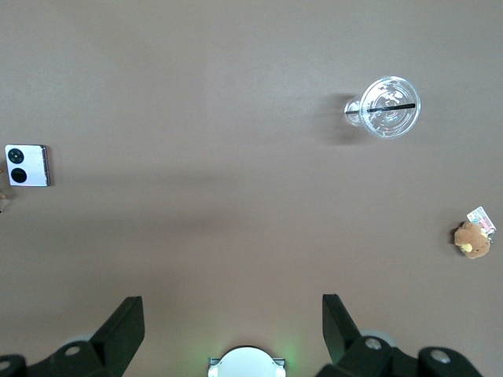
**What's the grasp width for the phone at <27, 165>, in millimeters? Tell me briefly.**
The physical width of the phone at <27, 165> comes out to 83 millimeters.

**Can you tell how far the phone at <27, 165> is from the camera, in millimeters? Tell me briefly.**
The estimated depth of the phone at <27, 165> from the camera is 618 millimeters.

